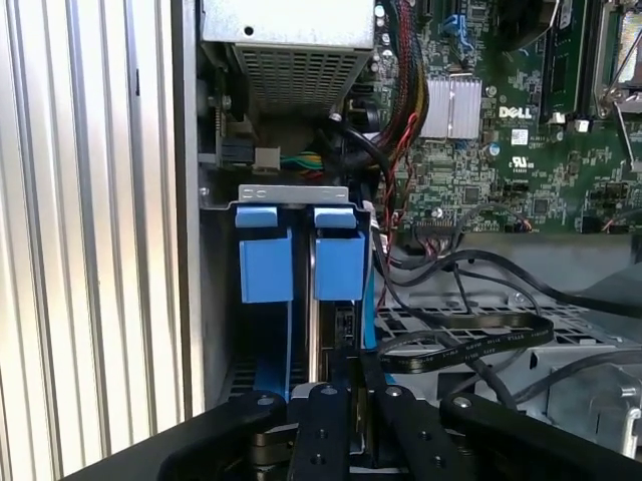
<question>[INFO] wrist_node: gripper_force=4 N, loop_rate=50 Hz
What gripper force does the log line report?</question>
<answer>4 N</answer>
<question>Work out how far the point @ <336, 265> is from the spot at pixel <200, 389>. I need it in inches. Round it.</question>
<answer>3 in</answer>
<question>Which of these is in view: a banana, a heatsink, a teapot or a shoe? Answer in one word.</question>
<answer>Heatsink</answer>
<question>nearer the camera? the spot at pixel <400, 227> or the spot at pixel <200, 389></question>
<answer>The spot at pixel <200, 389></answer>
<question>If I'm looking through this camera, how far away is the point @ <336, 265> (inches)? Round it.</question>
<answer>6 in</answer>
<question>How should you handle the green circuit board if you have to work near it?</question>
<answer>Gently, without scraping its components</answer>
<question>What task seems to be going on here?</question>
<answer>You seem to be working on the drive bay of an open computer, perhaps to remove or insert a drive.</answer>
